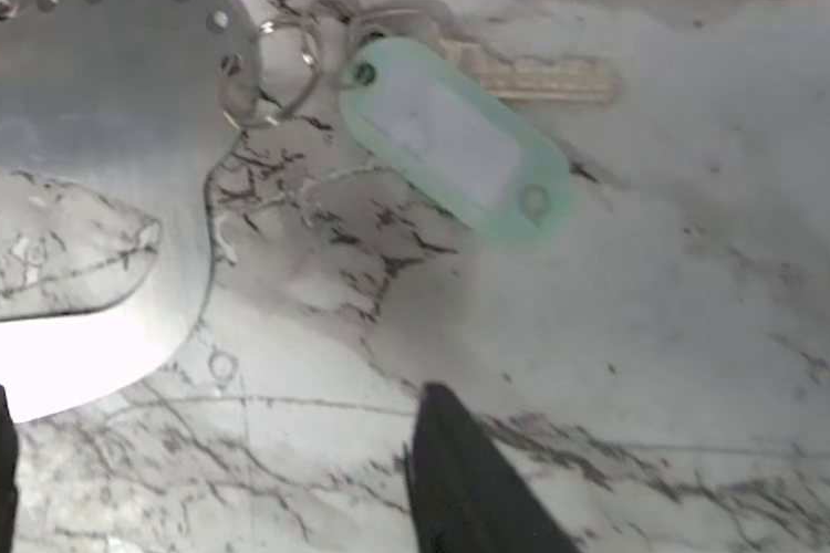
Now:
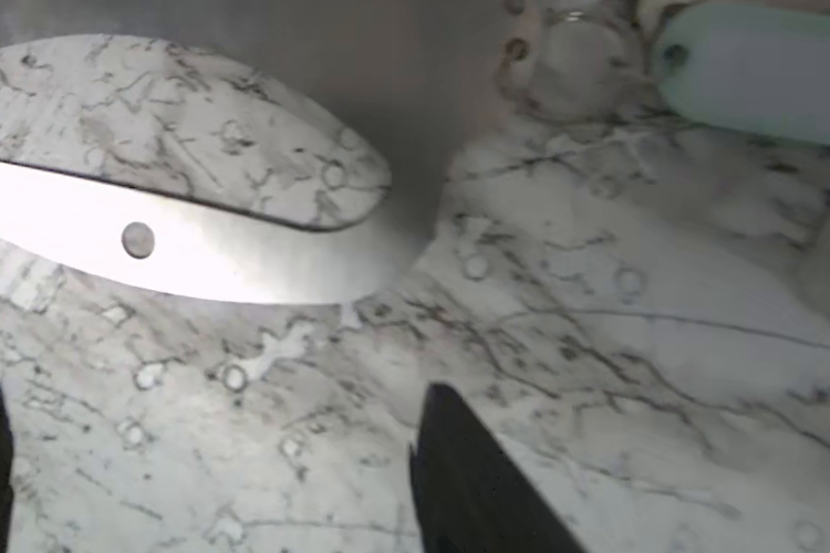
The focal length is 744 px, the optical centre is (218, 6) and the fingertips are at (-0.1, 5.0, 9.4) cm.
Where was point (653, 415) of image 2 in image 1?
[253, 501]
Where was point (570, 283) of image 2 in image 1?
[170, 373]
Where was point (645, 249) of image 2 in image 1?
[232, 331]
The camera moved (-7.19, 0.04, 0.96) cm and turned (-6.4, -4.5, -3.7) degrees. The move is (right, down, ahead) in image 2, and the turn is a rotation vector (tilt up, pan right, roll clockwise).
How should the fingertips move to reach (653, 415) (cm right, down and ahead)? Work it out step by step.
Match in image 1: (253, 501)
Lens distortion: small
With the camera's turn undone = (253, 501) rotated by (6.4, 4.5, 3.7) degrees = (280, 394)
Disparity in x = 280 - 653 = -373 px
Pixels from centre = 280 - 218 = 62 px
Depth = (focal length × move right - pixels from centre × move ahead) / disparity = (744 × (-7.19) - 62 × 0.96) / (-373) = (-5349.36 - 59.52) / (-373) = -5408.88 / (-373) = 14.5 cm
Right of the camera ≈ 8.5 cm
Down from the camera ≈ 7.5 cm
Offset = (right, down, depth) - fingertips = (8.5, 7.5, 14.5) - (-0.1, 5.0, 9.4) = (8.6, 2.5, 5.1) cm
If I closed now, would that point be between the fingertips? no
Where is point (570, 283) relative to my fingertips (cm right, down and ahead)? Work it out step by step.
Match in image 1: (170, 373)
Lens distortion: small
With the camera's turn undone = (170, 373) rotated by (6.4, 4.5, 3.7) degrees = (210, 272)
Disparity in x = 210 - 570 = -360 px
Pixels from centre = 210 - 218 = -8 px
Depth = (focal length × move right - pixels from centre × move ahead) / disparity = (744 × (-7.19) - (-8) × 0.96) / (-360) = (-5349.36 - (-7.68)) / (-360) = -5341.68 / (-360) = 14.8 cm
Right of the camera ≈ 7.0 cm
Down from the camera ≈ 5.2 cm
Offset = (right, down, depth) - fingertips = (7.0, 5.2, 14.8) - (-0.1, 5.0, 9.4) = (7.1, 0.2, 5.4) cm
If I closed now, would that point be between the fingertips? no
